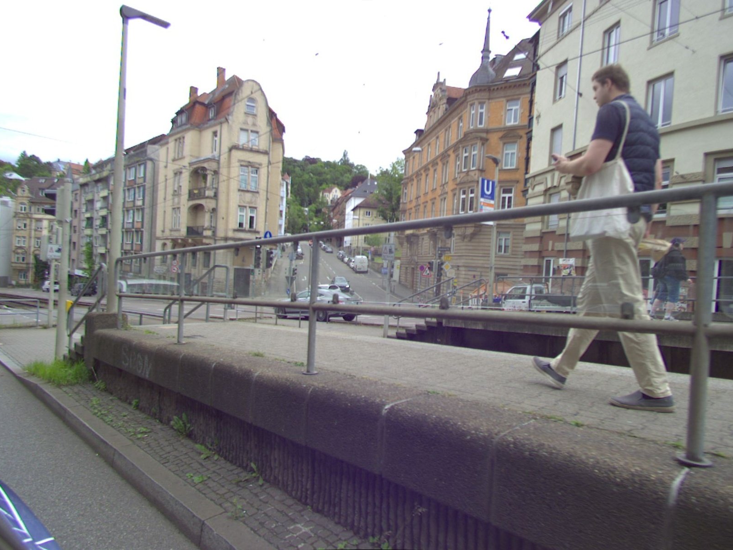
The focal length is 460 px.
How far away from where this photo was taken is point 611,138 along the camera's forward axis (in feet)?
7.14

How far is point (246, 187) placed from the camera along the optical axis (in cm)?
4262

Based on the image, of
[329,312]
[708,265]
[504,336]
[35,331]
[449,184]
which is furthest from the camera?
[449,184]

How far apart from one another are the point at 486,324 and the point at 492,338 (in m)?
0.92

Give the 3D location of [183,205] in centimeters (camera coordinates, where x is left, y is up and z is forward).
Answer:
(1860, 685, 4670)

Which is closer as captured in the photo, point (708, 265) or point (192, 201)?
point (708, 265)

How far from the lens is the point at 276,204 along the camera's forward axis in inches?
1939

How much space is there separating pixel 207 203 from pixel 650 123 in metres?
44.4

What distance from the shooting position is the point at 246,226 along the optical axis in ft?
140

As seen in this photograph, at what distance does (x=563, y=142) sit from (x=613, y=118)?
11.3 inches

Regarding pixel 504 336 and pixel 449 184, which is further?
pixel 449 184

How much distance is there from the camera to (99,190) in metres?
72.0

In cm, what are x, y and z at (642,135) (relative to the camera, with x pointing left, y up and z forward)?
(-131, 64, 216)

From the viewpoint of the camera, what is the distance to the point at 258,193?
42.8 m

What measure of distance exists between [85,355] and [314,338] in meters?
6.03

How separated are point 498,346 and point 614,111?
31.6ft

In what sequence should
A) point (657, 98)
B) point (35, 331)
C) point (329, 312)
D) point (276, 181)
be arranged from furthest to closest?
point (276, 181) > point (329, 312) > point (35, 331) > point (657, 98)

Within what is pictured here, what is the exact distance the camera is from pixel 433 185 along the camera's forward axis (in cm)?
4809

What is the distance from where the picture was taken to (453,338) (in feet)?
39.3

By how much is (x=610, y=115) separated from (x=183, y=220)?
160ft

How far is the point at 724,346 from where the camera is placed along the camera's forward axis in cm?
755

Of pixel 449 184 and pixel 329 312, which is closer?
pixel 329 312

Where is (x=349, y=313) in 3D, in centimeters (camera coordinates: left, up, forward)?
(64, -144, 1749)
